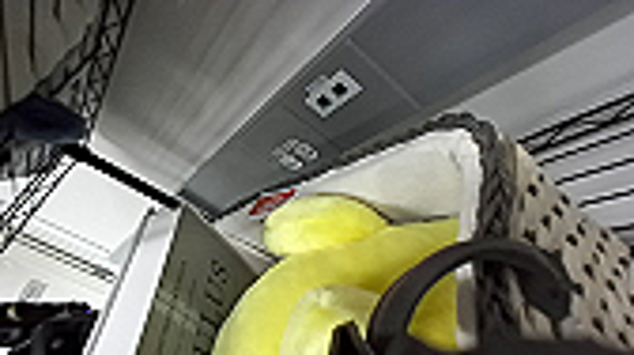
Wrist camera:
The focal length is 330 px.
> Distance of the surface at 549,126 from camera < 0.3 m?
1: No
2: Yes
1: No
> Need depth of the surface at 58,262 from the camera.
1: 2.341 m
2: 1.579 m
1: 2.341 m
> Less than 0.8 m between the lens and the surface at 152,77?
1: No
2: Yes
2: Yes
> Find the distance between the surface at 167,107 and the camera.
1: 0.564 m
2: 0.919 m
1: 0.564 m
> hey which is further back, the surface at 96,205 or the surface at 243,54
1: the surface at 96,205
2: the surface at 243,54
1: the surface at 96,205
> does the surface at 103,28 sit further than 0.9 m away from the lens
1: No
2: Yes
1: No
